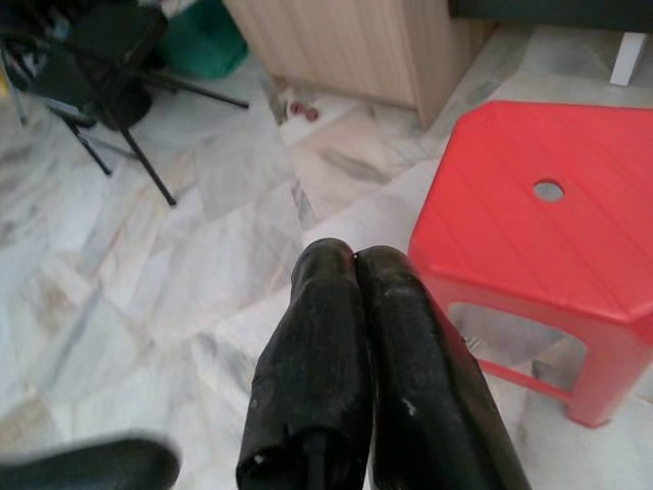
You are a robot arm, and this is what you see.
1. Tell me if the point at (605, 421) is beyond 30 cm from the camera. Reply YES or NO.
YES
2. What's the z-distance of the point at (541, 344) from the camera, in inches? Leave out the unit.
30.7
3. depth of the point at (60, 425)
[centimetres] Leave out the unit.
115.3
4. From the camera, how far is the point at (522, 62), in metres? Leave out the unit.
1.118
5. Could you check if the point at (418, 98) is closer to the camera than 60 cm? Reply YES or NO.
NO
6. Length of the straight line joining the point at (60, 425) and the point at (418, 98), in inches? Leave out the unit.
52.2
